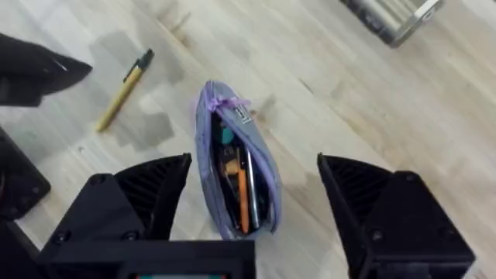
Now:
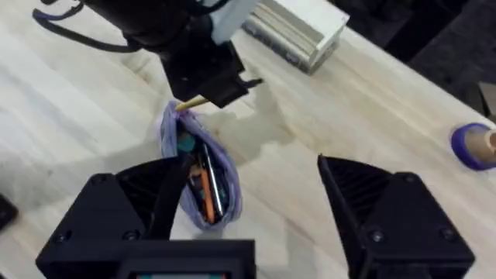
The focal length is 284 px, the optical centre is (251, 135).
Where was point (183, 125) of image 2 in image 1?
[219, 117]
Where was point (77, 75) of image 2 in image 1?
[107, 33]
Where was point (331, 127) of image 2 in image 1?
[411, 124]
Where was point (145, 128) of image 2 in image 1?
[179, 105]
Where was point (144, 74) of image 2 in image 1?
[183, 36]
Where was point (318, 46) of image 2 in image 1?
[418, 12]
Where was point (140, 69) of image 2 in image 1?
[178, 29]
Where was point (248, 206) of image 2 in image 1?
[290, 212]
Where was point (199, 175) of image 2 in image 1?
[236, 174]
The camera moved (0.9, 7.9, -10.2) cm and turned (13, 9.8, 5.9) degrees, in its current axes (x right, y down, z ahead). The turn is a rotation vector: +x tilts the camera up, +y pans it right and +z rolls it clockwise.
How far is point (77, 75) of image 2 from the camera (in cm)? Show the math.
Same point in image 1: (107, 33)
Lens distortion: small
Without the rotation = (107, 33) rotated by (-13, -9.8, -5.9) degrees = (42, 113)
Shift in y = 113 - 75 = 38 px
Pixels from centre = 113 - 135 = -22 px
Depth = (focal length * move down - pixels from centre * move ahead) / shift = (284 * 7.9 - (-22) * (-10.2)) / 38 = (2243.6 - 224.4) / 38 = 2019.2 / 38 = 53.1 cm
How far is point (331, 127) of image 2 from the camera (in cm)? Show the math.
Same point in image 1: (411, 124)
Lens distortion: small
Without the rotation = (411, 124) rotated by (-13, -9.8, -5.9) degrees = (355, 174)
Shift in y = 174 - 127 = 47 px
Pixels from centre = 174 - 135 = 39 px
Depth = (focal length * move down - pixels from centre * move ahead) / shift = (284 * 7.9 - 39 * (-10.2)) / 47 = (2243.6 - (-397.8)) / 47 = 2641.4 / 47 = 56.2 cm
